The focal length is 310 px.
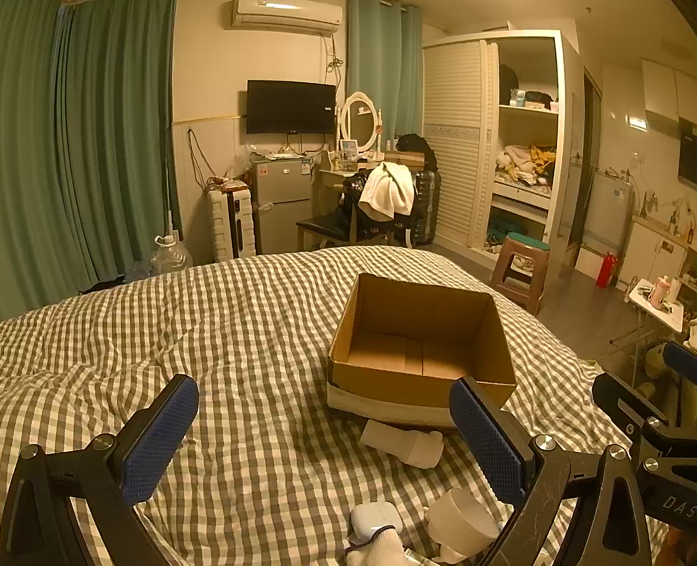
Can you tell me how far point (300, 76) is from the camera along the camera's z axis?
1.99 metres

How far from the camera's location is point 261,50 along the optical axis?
1.75m

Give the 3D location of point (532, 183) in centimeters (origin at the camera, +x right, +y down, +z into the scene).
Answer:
(152.7, -81.9, 208.3)

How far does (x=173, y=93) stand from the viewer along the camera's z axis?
5.225 ft

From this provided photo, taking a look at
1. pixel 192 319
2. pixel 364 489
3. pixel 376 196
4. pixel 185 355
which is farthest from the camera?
pixel 376 196

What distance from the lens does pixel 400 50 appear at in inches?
86.95

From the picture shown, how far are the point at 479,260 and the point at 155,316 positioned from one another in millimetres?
2523

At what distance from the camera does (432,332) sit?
0.47 meters

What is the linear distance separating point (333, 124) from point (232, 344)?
229.9cm

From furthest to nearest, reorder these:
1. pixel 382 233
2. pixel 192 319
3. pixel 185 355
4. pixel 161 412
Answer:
pixel 382 233
pixel 192 319
pixel 185 355
pixel 161 412

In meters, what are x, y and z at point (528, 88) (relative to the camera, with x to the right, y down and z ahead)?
(1.629, -1.712, 1.941)

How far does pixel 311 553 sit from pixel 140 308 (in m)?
0.48

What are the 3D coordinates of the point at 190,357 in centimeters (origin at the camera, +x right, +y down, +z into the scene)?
(-23.4, 11.1, 40.0)

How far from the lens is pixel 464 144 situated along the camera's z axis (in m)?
2.35

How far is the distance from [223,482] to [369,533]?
0.505 feet

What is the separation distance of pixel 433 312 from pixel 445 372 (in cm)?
9.3

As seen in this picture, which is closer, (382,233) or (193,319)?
(193,319)

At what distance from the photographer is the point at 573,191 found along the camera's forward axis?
1.95m

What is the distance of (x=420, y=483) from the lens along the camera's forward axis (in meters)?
0.28

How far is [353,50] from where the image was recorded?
2.04 metres

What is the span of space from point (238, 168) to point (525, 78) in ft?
8.45

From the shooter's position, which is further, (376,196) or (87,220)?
(87,220)

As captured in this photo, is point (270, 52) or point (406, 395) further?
point (270, 52)
